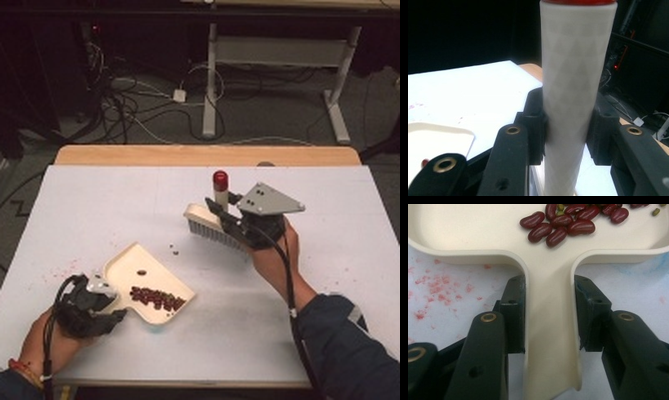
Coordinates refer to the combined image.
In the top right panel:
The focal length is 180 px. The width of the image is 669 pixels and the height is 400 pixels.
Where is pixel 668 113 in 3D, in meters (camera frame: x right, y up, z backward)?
(1.103, -0.128, -1.429)

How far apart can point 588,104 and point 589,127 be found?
1.5cm

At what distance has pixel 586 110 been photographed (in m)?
0.077

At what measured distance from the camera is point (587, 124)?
83mm

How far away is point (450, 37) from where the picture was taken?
3.495 ft

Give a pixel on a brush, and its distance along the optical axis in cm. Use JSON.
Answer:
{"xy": [575, 102], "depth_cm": 7.3}

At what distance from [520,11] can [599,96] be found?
1.394 metres

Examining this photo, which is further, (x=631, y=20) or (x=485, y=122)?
(x=631, y=20)

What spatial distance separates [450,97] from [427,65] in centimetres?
84.5

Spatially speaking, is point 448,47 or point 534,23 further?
point 534,23

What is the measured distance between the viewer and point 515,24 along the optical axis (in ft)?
4.424

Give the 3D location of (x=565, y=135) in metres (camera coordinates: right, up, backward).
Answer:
(0.013, -0.018, -0.083)

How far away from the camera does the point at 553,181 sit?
0.344ft

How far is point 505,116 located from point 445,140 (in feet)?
0.357

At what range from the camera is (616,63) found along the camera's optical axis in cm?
183.7

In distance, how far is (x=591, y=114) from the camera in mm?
81

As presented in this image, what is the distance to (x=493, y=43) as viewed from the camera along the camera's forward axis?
1296 mm

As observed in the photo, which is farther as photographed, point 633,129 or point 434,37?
point 434,37
